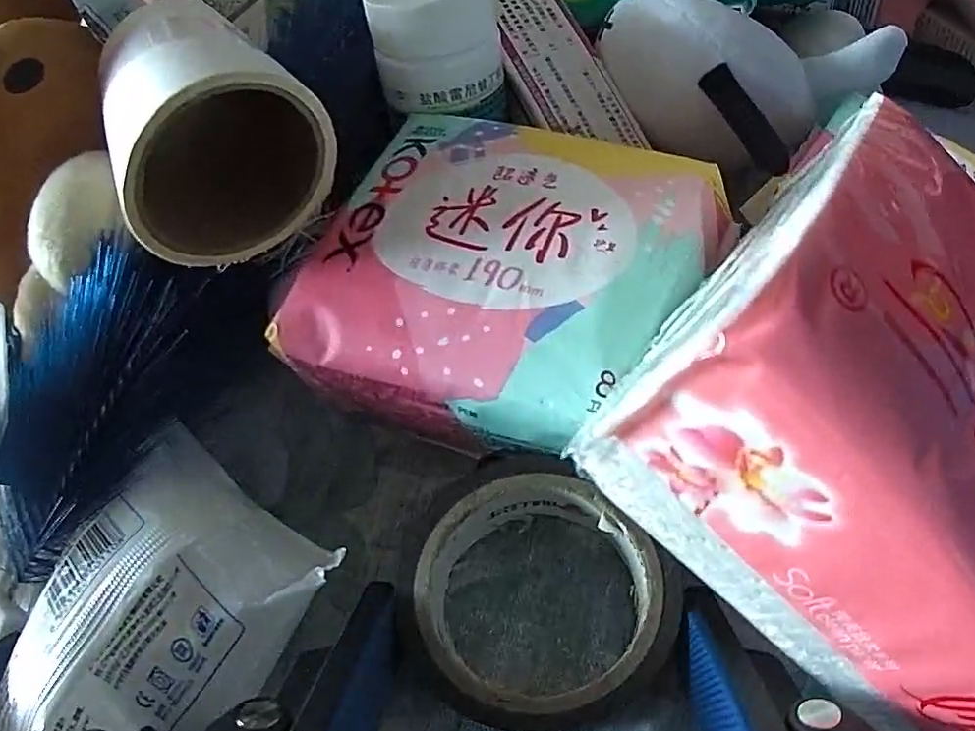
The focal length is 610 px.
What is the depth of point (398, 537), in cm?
13.3
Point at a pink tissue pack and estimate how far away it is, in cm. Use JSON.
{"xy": [875, 432], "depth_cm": 5.1}
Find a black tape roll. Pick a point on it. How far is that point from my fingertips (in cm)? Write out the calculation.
Where the fingertips would meet: at (538, 610), depth ≈ 12.9 cm
Black tape roll: at (520, 485), depth ≈ 12.1 cm
Forward = object depth − fingertip depth = 12.1 − 12.9 = -0.8 cm
Right of the fingertips ≈ -0.4 cm
Down from the fingertips ≈ -2.8 cm
Distance = √(forward² + right² + down²) = √((-0.8)² + (-0.4)² + (-2.8)²) = 2.9 cm
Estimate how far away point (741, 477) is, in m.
0.062
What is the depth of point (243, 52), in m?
0.094
